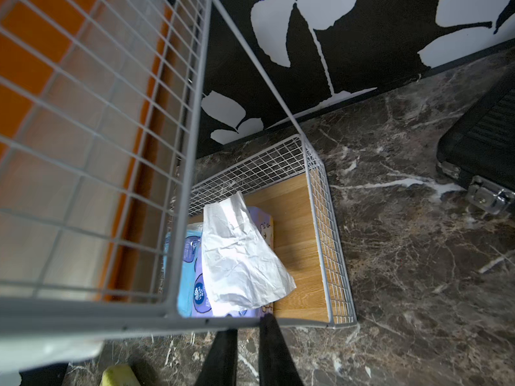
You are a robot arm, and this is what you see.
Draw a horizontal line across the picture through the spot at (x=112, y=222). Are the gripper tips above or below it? Below
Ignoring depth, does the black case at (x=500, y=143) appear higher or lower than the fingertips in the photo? Higher
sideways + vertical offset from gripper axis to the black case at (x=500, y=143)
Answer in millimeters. Right by 198 millimeters, then up by 48 millimeters
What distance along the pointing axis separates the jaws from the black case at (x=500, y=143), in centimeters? Approximately 10.8 centimeters
